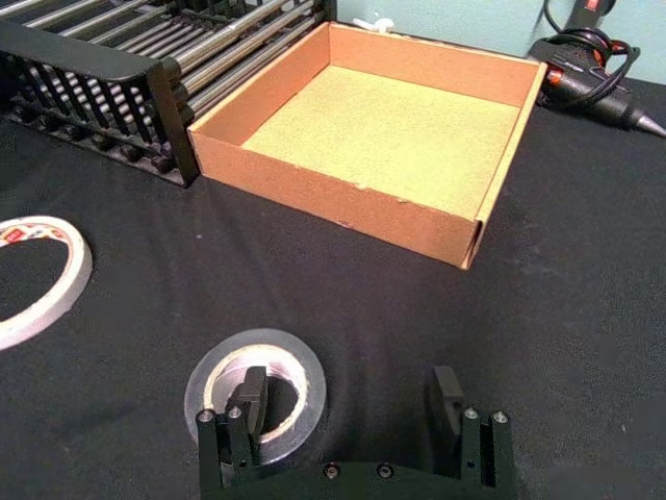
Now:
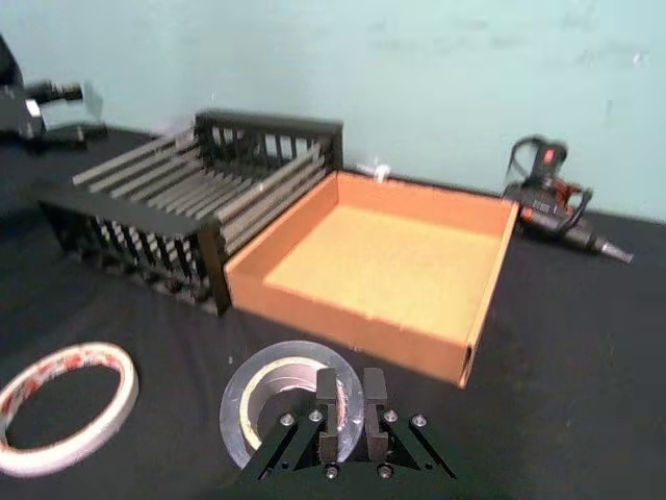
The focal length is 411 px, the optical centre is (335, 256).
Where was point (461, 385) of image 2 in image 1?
[464, 266]
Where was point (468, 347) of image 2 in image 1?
[477, 224]
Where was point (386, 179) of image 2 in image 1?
[388, 33]
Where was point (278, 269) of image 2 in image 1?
[255, 134]
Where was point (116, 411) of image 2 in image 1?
[65, 288]
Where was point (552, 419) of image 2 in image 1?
[563, 307]
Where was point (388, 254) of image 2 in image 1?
[386, 122]
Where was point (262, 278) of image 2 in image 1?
[236, 144]
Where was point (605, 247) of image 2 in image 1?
[642, 119]
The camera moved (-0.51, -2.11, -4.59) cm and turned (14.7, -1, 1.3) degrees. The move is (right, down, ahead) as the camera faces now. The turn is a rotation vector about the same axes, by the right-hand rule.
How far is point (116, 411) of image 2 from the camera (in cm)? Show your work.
Same point in image 1: (65, 288)
Lens distortion: small
Corrected for the turn = (65, 288) rotated by (-14.7, 1, -1.3) degrees = (62, 404)
Disparity in x = 62 - 116 = -54 px
Pixels from centre = 62 - 335 = -273 px
Depth = (focal length * move right - pixels from centre * move ahead) / disparity = (411 * (-0.51) - (-273) * (-4.59)) / (-54) = (-209.61 - 1253.07) / (-54) = -1462.68 / (-54) = 27.1 cm
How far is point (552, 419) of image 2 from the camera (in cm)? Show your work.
Same point in image 1: (563, 307)
Lens distortion: small
Corrected for the turn = (563, 307) rotated by (-14.7, 1, -1.3) degrees = (591, 415)
Disparity in x = 591 - 552 = 39 px
Pixels from centre = 591 - 335 = 256 px
Depth = (focal length * move right - pixels from centre * move ahead) / disparity = (411 * (-0.51) - 256 * (-4.59)) / 39 = (-209.61 - (-1175.04)) / 39 = 965.43 / 39 = 24.8 cm
